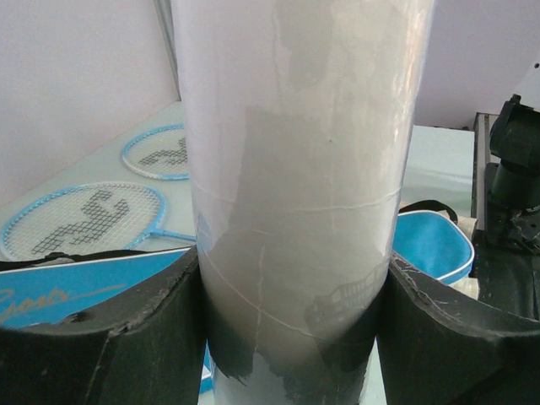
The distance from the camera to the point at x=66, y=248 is 20.1 inches.
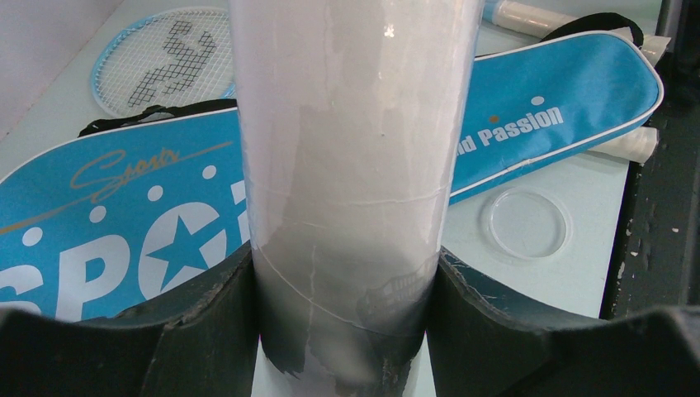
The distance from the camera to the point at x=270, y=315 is 4.2 inches.
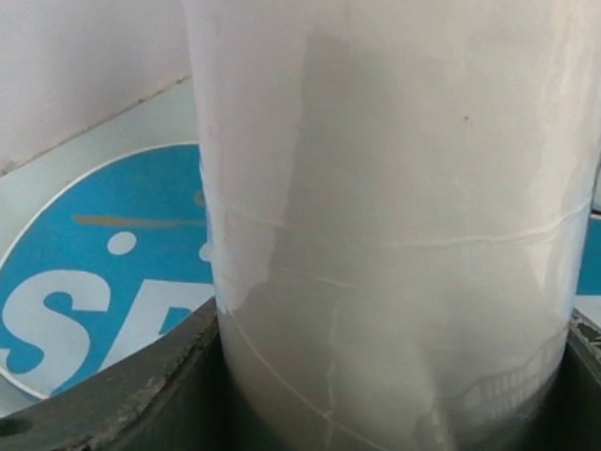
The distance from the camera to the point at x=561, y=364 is 4.3 inches.
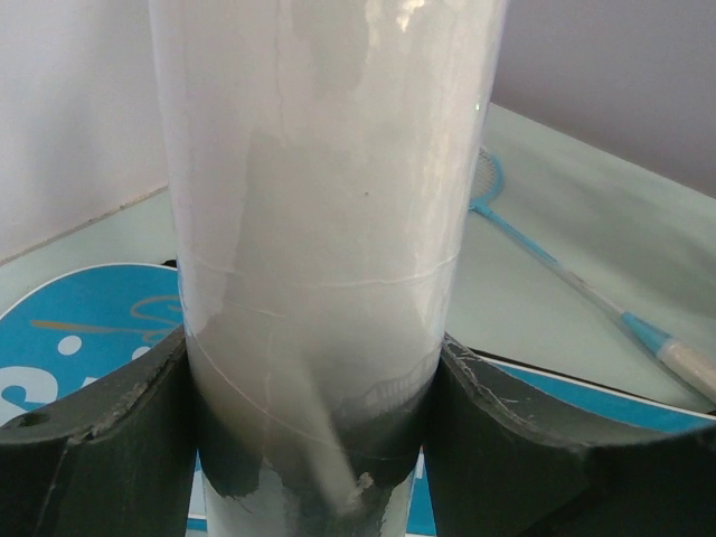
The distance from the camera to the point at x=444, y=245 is 3.6 inches.
